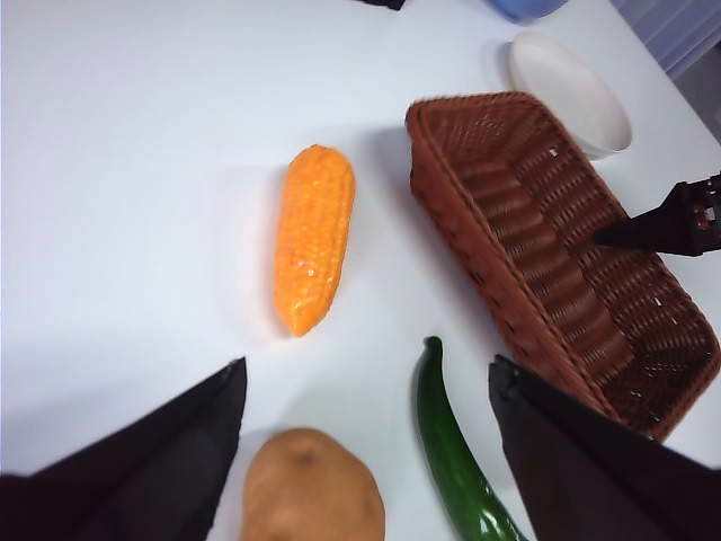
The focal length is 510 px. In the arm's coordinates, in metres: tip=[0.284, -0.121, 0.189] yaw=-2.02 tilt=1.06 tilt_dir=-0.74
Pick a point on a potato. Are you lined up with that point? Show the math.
Potato: at (313, 490)
Spot straight below the gripper: (241, 484)
Error right in the image ≈ 0.024 m
Error up in the image ≈ -0.005 m
Image right, in the arm's axes = (cos(yaw), sin(yaw)) = (cos(-2.02), sin(-2.02)) = (-0.434, -0.901)
Image up, in the arm's axes = (-sin(yaw), cos(yaw)) = (0.901, -0.434)
Move = error right × image right + error up × image up = 0.024 × (-0.434, -0.901) + (-0.005) × (0.901, -0.434) = (-0.015, -0.019) m
Goal = tip + move = (0.284, -0.121) + (-0.015, -0.019) = (0.269, -0.140) m
Distance to move = √((-0.015)² + (-0.019)²) = 0.024 m
Lined up (within 0.02 m)? 0.024 ≥ 0.02, so no
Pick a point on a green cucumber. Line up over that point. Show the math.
Green cucumber: at (456, 462)
Spot straight below the gripper: (241, 484)
Error right in the image ≈ 0.126 m
Error up in the image ≈ 0.029 m
Image right, in the arm's axes = (cos(yaw), sin(yaw)) = (cos(-2.02), sin(-2.02)) = (-0.434, -0.901)
Image up, in the arm's axes = (-sin(yaw), cos(yaw)) = (0.901, -0.434)
Move = error right × image right + error up × image up = 0.126 × (-0.434, -0.901) + 0.029 × (0.901, -0.434) = (-0.029, -0.126) m
Goal = tip + move = (0.284, -0.121) + (-0.029, -0.126) = (0.255, -0.247) m
Distance to move = √((-0.029)² + (-0.126)²) = 0.129 m
Already lined up (within 0.02 m)? 0.129 ≥ 0.02, so no
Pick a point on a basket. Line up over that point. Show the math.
Basket: at (530, 259)
Spot straight below the gripper: (241, 484)
Error right in the image ≈ 0.224 m
Error up in the image ≈ 0.208 m
Image right, in the arm's axes = (cos(yaw), sin(yaw)) = (cos(-2.02), sin(-2.02)) = (-0.434, -0.901)
Image up, in the arm's axes = (-sin(yaw), cos(yaw)) = (0.901, -0.434)
Move = error right × image right + error up × image up = 0.224 × (-0.434, -0.901) + 0.208 × (0.901, -0.434) = (0.090, -0.292) m
Goal = tip + move = (0.284, -0.121) + (0.090, -0.292) = (0.374, -0.413) m
Distance to move = √(0.090² + (-0.292)²) = 0.306 m
Already lined up (within 0.02 m)? 0.306 ≥ 0.02, so no
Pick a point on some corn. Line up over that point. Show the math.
Corn: at (313, 237)
Spot straight below the gripper: (241, 484)
Error right in the image ≈ 0.021 m
Error up in the image ≈ 0.140 m
Image right, in the arm's axes = (cos(yaw), sin(yaw)) = (cos(-2.02), sin(-2.02)) = (-0.434, -0.901)
Image up, in the arm's axes = (-sin(yaw), cos(yaw)) = (0.901, -0.434)
Move = error right × image right + error up × image up = 0.021 × (-0.434, -0.901) + 0.140 × (0.901, -0.434) = (0.117, -0.080) m
Goal = tip + move = (0.284, -0.121) + (0.117, -0.080) = (0.401, -0.201) m
Distance to move = √(0.117² + (-0.080)²) = 0.142 m
Already lined up (within 0.02 m)? 0.142 ≥ 0.02, so no
